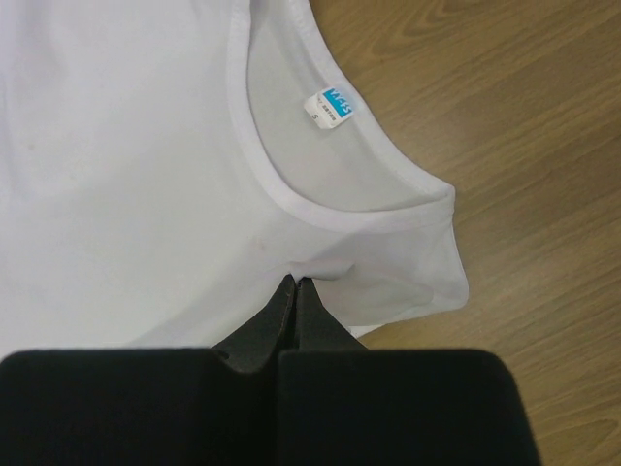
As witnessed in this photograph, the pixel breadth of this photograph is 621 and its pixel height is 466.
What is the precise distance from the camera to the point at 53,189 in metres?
0.282

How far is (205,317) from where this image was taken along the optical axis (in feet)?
0.898

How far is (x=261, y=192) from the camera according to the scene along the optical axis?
264mm

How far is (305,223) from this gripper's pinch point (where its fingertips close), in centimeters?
11.5

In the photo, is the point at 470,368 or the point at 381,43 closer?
the point at 470,368

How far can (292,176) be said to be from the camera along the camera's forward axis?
261mm

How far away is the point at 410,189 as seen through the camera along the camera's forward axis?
0.252 metres

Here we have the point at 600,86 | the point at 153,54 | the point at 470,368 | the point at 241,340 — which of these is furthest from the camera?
the point at 153,54

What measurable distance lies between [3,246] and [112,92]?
146 millimetres

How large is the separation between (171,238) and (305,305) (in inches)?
7.55

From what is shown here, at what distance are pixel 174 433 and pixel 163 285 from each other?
265 millimetres

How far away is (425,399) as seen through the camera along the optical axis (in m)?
0.031

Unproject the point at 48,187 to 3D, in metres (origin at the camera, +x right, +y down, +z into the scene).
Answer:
(-0.199, -0.035, 0.283)

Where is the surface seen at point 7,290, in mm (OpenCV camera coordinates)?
(-237, 43, 292)

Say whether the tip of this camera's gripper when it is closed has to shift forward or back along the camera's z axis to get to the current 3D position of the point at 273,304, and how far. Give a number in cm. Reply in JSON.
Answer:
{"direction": "back", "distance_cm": 3.9}

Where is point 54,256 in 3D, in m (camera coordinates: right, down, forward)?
(-0.196, 0.016, 0.285)

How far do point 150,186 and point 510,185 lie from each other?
0.809ft

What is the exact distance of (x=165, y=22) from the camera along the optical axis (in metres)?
0.265

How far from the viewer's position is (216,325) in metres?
0.274

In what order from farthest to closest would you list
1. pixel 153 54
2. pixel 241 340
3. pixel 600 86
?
pixel 153 54, pixel 600 86, pixel 241 340

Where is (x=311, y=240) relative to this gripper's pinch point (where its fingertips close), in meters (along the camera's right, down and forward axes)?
(0.005, -0.016, 0.112)

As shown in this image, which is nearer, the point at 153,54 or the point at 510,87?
the point at 510,87

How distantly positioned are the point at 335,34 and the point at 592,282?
233 millimetres

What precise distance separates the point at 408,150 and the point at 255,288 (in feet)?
0.459

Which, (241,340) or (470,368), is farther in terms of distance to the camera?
(241,340)

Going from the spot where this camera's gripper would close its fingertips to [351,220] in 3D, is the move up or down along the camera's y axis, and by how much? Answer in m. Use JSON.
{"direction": "up", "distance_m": 0.029}

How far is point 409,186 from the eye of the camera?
0.825ft
